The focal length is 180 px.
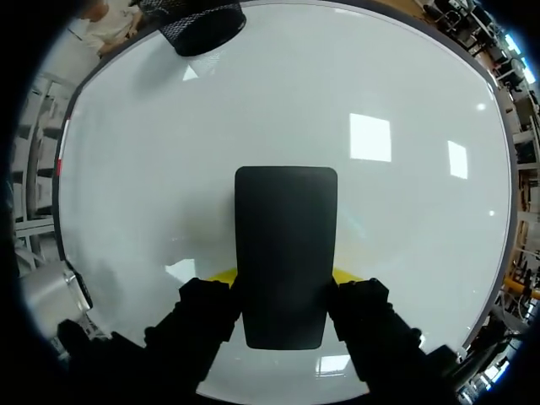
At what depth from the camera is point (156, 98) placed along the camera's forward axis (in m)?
0.118

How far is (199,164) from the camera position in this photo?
0.401ft

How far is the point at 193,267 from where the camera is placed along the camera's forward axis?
0.128 meters

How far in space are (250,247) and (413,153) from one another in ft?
0.516

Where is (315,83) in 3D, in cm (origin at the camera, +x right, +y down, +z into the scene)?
(2.9, -9.8, 12.0)

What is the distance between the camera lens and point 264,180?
3.36 inches

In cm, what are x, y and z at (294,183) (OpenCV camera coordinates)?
(0.7, -0.9, 8.5)

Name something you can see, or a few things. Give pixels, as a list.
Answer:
- black mesh cup (198, 24)

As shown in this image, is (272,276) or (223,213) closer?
(272,276)

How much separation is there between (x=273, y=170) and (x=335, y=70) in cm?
11.8

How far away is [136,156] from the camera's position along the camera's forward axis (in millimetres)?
122

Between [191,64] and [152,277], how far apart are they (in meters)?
0.209

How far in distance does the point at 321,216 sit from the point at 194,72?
16.3 centimetres

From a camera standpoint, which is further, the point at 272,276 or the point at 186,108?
the point at 186,108

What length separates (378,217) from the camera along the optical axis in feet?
0.426

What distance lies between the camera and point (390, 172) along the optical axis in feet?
0.415

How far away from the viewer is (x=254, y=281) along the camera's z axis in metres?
0.088
